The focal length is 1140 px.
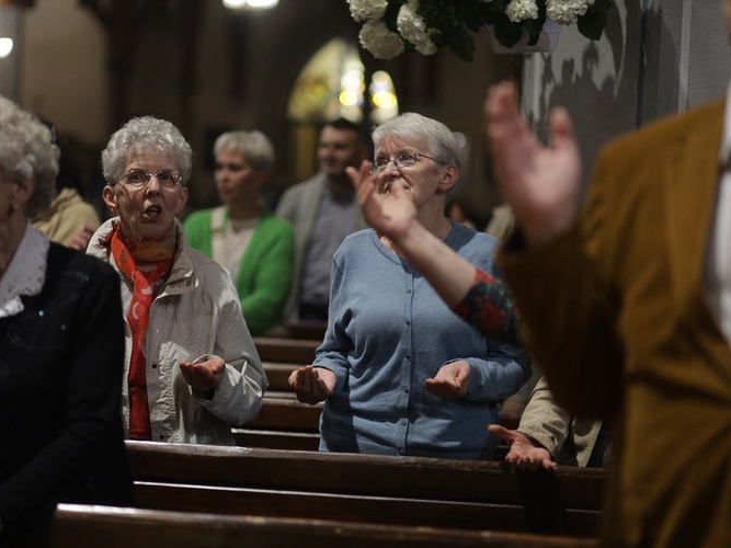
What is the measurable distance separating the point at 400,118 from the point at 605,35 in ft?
4.48

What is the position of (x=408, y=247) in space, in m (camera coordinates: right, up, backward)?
(0.09, 0.05, -2.28)

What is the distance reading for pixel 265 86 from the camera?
20.0 metres

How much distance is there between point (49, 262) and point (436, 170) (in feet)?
4.63

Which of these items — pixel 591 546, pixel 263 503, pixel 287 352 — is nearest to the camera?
pixel 591 546

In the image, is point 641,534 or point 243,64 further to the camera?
point 243,64

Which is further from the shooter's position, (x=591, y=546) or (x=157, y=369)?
(x=157, y=369)

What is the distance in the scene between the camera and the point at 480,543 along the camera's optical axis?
2340 millimetres

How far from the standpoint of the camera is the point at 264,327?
5.65 metres

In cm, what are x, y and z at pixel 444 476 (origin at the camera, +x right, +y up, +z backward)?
(22, -56, -316)

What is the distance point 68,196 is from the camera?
498 centimetres

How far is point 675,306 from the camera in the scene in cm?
181

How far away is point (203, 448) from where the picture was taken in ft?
10.7

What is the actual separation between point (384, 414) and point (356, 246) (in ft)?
1.82

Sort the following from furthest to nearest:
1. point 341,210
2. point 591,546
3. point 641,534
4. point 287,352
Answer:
point 341,210 → point 287,352 → point 591,546 → point 641,534

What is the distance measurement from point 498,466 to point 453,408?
346 mm

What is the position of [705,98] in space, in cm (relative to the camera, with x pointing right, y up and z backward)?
(120, 62, -406)

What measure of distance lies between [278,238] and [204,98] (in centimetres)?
1374

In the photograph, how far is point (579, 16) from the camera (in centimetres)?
423

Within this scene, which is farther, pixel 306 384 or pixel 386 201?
pixel 306 384

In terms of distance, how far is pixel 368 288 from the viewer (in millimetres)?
3563

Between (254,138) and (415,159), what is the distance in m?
2.95

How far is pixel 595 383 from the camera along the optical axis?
77.9 inches
